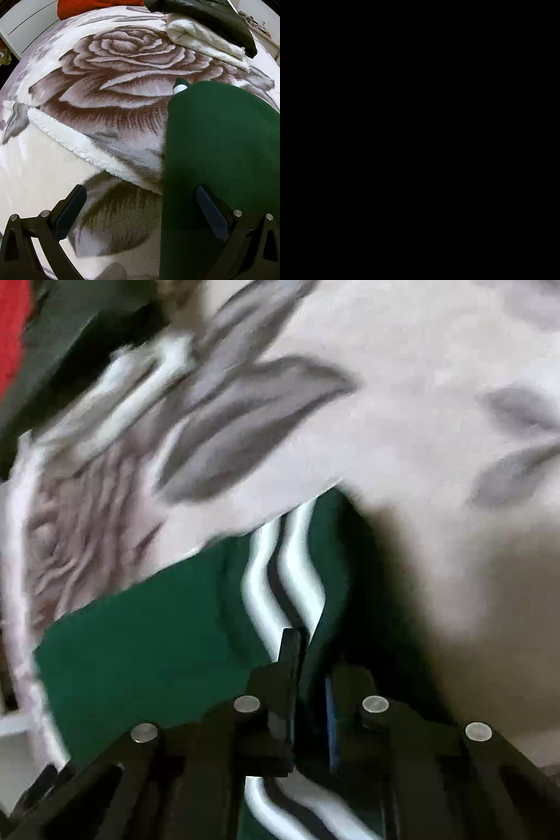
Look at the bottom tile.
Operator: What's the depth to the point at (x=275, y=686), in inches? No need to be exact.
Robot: 4 inches
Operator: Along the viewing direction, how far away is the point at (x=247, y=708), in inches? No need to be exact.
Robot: 3 inches
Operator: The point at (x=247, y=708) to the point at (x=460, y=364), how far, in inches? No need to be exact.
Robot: 8 inches
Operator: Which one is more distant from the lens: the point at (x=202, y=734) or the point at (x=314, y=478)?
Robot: the point at (x=314, y=478)
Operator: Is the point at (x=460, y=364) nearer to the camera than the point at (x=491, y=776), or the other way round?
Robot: the point at (x=491, y=776)
